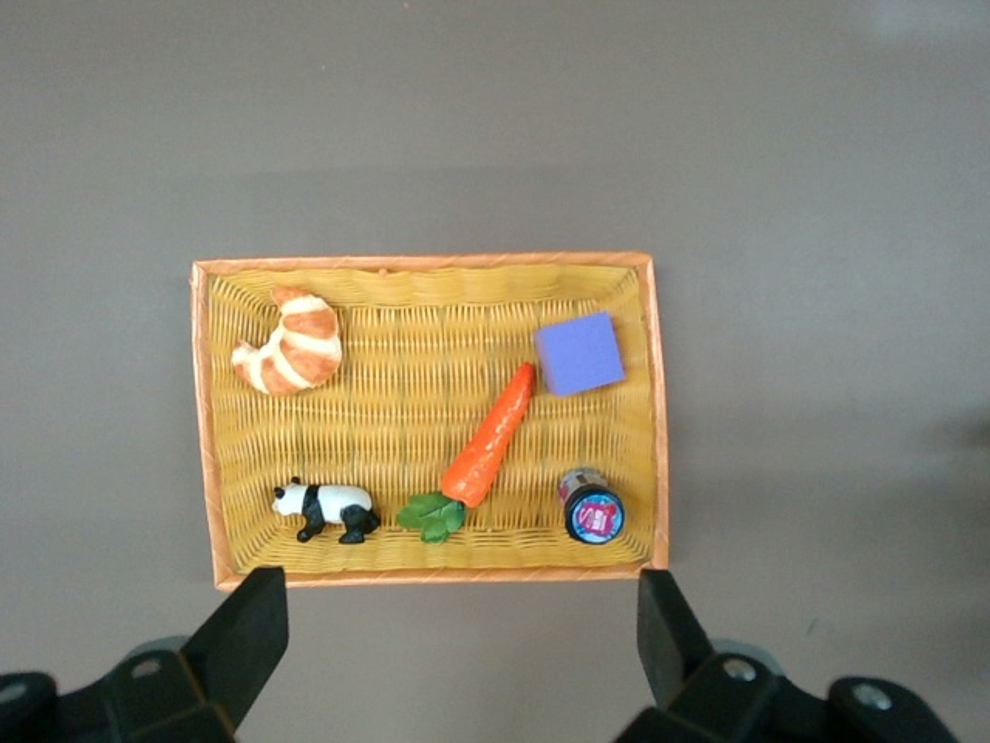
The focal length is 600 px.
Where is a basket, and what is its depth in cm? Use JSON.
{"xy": [438, 328], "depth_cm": 57.1}
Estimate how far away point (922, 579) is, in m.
0.596
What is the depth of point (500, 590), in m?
0.584
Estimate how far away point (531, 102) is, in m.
0.571
